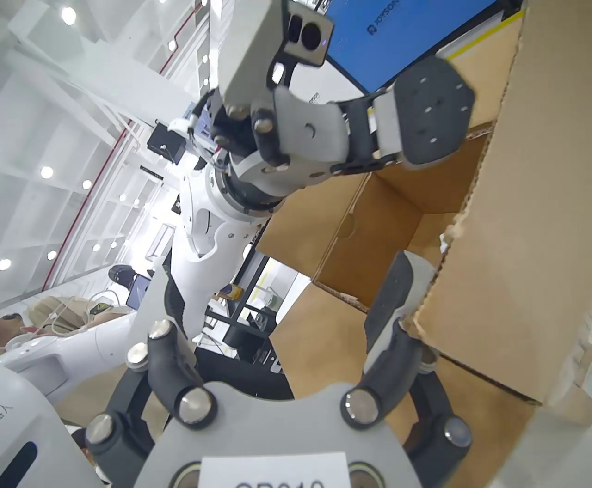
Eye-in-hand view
- Checking: how far is pixel (255, 448) from my camera right now in cm?
- approximately 5.0 cm
- What depth does the camera see pixel (496, 47) at in cm?
- approximately 22.8 cm
- Say the depth of pixel (61, 113). In cm, please.
- approximately 319.0 cm
- Give me the depth of pixel (273, 173). In cm, please.
- approximately 14.2 cm
- Distance between pixel (273, 173) and pixel (374, 356) please
In cm, please.
- approximately 11.2 cm
